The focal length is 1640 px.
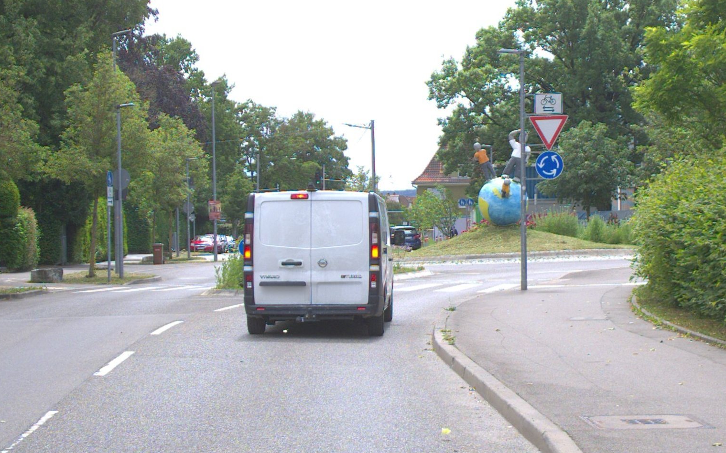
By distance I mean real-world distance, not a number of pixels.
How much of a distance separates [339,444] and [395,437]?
19.9 inches

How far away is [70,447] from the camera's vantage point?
11.0m

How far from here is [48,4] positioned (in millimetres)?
73845

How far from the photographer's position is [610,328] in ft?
71.2

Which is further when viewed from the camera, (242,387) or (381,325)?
(381,325)

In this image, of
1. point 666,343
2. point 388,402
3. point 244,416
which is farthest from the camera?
point 666,343

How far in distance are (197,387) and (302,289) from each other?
238 inches

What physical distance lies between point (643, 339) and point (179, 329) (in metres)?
6.82

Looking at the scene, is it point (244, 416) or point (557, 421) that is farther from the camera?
point (244, 416)

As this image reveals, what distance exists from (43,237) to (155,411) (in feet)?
154

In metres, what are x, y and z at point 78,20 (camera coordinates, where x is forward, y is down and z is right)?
(71.14, -8.89, -12.37)

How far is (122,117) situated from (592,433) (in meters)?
40.1

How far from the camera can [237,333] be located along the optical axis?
2244 cm

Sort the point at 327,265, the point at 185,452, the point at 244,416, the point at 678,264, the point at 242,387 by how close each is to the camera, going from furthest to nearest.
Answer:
the point at 678,264
the point at 327,265
the point at 242,387
the point at 244,416
the point at 185,452

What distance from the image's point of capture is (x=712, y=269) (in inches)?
836

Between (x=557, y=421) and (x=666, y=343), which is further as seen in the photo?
(x=666, y=343)

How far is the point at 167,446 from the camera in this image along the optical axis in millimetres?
11071

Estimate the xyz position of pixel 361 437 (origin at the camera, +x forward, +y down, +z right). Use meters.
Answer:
(11.63, 1.49, -0.01)

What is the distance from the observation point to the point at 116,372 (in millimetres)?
16448

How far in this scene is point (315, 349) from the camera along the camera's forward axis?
781 inches

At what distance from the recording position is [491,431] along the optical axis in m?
12.0

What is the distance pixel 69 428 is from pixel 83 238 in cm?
6282

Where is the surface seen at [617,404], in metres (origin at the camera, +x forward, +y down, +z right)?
(12.68, 1.37, 1.97)
